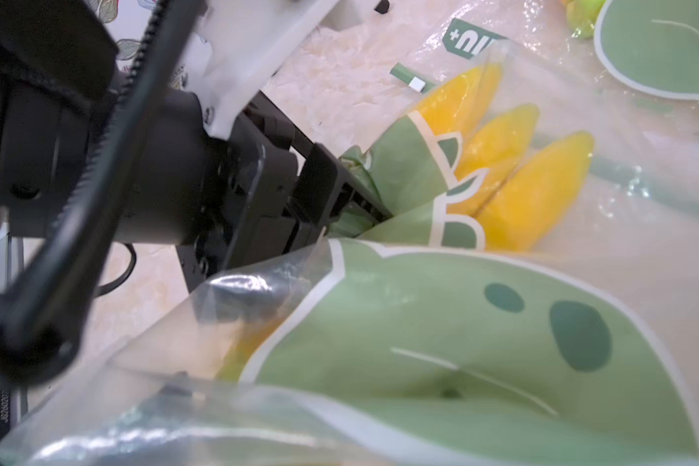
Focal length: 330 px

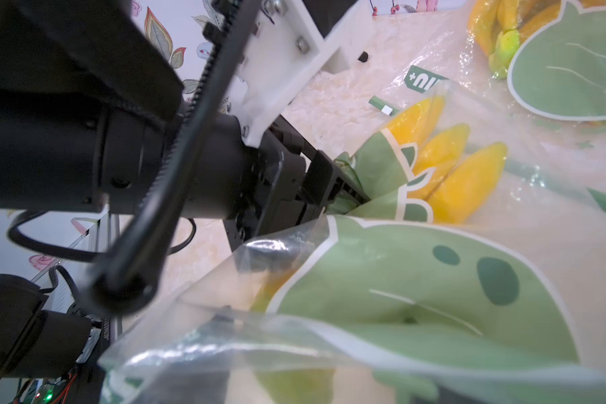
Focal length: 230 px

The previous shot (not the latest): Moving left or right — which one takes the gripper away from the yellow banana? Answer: Left
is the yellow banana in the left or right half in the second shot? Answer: Right
